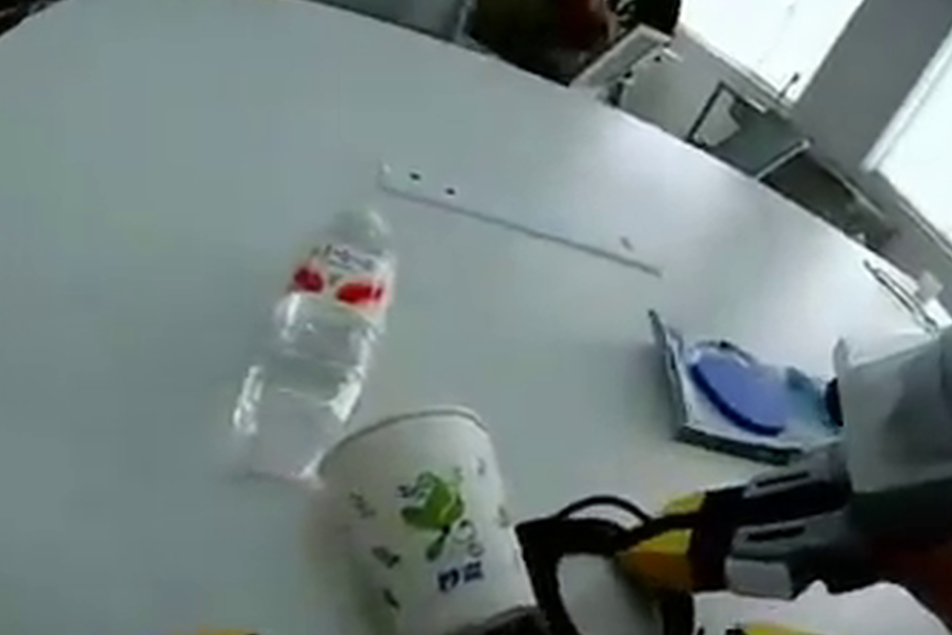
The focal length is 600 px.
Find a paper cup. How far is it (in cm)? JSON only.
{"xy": [410, 484], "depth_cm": 21.6}
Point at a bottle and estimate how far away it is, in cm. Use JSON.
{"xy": [301, 390], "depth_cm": 25.8}
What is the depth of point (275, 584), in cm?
22.0
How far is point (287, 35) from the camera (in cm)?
66.3
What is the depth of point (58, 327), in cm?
24.7
